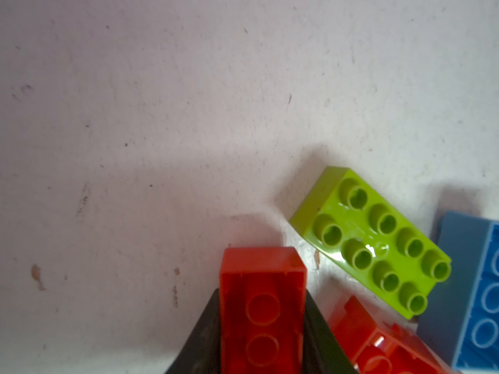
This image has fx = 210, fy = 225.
Suppose I rotate this shot 90° counterclockwise to make it portrait. Will the blue brick near (x=471, y=322) sit higher or lower in the frame than the red lego near (x=385, y=349)?
A. lower B. higher
B
Which way should I slide the picture under the crop box to centre the blue brick near (x=471, y=322), left or right?
A. left B. right
A
If the camera swivels sideways, in which direction, left or right, is the lime green lego near (x=344, y=218) lost before it is ever centred?
A. left B. right
A
